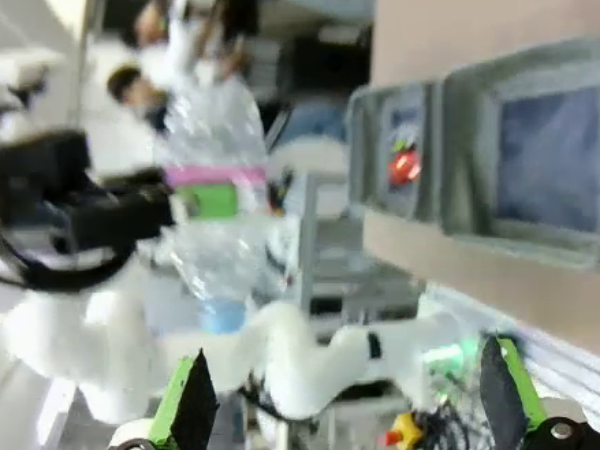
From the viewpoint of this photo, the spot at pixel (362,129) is 0.98 metres away.
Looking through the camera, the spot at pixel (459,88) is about 0.63 metres away.
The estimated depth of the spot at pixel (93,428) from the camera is 4.29 metres.
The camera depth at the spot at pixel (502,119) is 0.62 metres.
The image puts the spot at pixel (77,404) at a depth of 4.57 metres.
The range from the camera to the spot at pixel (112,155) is 5.96 metres.
